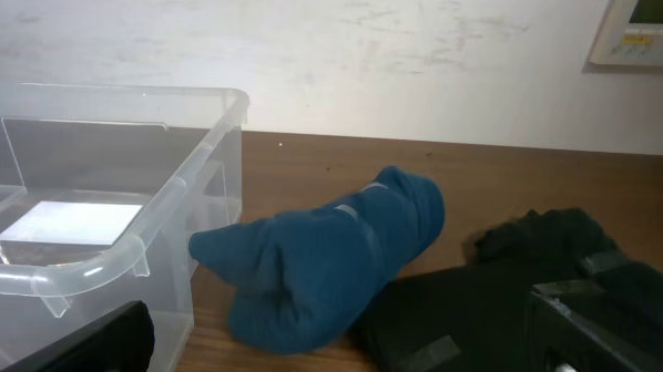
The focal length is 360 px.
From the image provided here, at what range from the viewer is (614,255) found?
29.0cm

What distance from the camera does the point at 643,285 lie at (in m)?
0.260

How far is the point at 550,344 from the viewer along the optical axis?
0.083m

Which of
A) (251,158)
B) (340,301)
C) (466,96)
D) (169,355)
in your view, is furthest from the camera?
(466,96)

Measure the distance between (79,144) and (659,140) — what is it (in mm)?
857

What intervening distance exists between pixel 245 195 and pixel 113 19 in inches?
14.84

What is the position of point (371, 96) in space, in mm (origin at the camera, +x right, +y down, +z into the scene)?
(66, -147, 595)

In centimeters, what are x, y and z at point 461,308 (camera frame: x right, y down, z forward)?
(9.0, 8.5, 25.0)

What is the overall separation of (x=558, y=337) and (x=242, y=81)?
1.939 ft

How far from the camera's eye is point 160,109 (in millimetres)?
382

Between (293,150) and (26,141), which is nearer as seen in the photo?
(26,141)

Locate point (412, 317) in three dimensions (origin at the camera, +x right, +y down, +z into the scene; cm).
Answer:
(5.5, 8.9, 24.2)

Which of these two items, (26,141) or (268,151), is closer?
(26,141)

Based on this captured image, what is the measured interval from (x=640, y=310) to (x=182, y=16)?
63.7cm

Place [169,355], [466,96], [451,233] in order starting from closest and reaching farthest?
[169,355], [451,233], [466,96]

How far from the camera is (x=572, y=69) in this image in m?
0.555

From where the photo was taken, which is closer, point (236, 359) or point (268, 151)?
point (236, 359)

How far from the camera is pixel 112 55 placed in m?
0.587

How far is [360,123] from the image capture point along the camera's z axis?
0.620 meters

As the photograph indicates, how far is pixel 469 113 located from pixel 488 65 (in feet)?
0.256

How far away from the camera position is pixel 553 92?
22.61 inches

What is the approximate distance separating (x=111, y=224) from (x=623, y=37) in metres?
0.721

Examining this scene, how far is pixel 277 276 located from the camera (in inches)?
8.39
